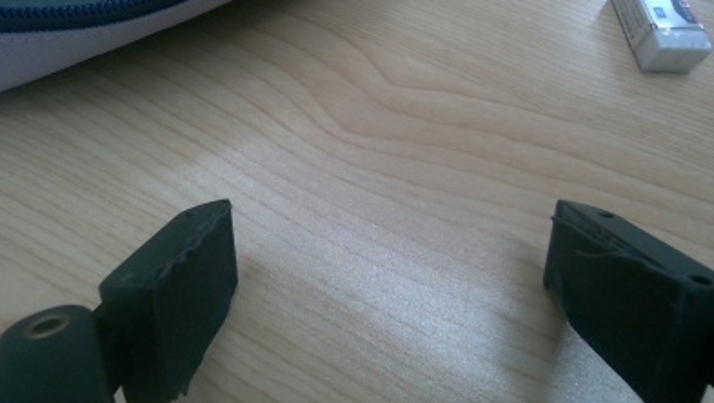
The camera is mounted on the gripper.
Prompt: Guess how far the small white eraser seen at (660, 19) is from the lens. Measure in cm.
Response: 13.3 centimeters

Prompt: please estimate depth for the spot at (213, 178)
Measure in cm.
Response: 11.6 centimeters

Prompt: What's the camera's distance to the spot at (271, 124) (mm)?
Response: 126 millimeters

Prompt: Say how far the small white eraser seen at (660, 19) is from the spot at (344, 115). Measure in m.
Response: 0.113 meters

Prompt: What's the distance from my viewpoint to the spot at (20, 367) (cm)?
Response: 5.0 centimeters

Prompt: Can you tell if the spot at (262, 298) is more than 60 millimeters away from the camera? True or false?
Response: True

